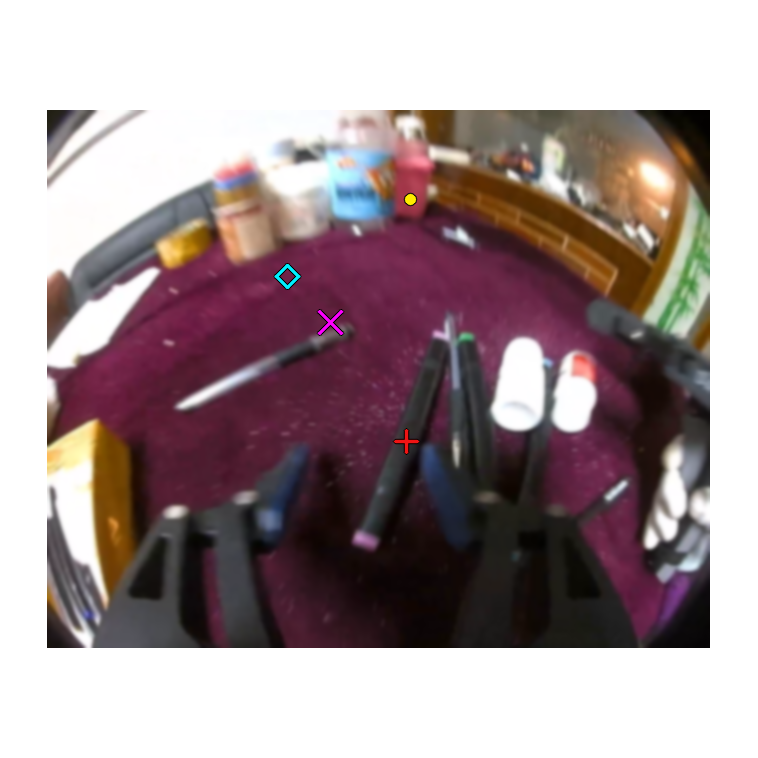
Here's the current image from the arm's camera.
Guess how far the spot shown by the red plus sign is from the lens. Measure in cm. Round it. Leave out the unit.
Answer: 13
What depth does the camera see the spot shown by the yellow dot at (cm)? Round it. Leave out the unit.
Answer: 33
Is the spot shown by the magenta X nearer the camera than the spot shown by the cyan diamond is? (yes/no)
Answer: yes
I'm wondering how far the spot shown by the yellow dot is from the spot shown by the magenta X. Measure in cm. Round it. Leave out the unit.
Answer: 29
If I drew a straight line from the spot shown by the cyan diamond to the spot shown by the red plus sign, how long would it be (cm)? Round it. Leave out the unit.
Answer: 22
